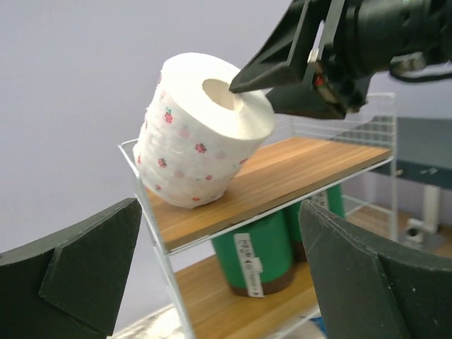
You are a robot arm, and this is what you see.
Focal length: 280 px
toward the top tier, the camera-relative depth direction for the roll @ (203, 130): farther
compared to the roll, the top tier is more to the right in this shot.
